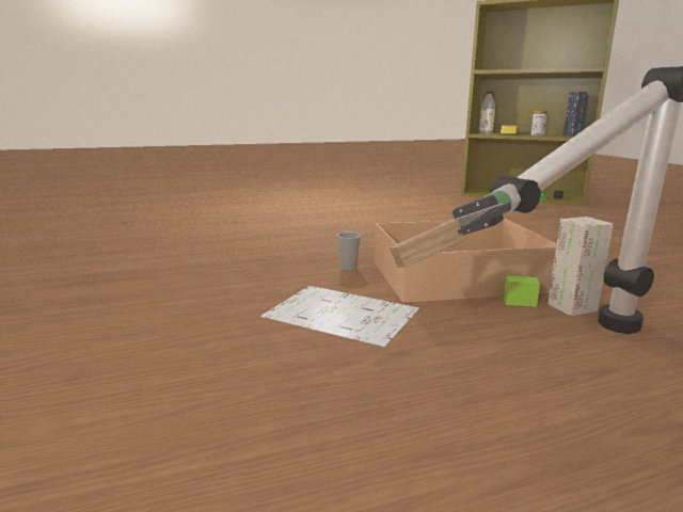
farther item, the cup at <348, 250> vs the block at <521, 291>: the cup
measured depth of pixel <536, 296>: 1.121 metres
the cup at <348, 250>–pixel <533, 237> distance: 0.499 metres
pixel <573, 219> z-depth: 1.079 metres
measured depth of pixel <349, 251>: 1.346 metres
nearer the camera, pixel <342, 292> or pixel <381, 392>: pixel <381, 392>
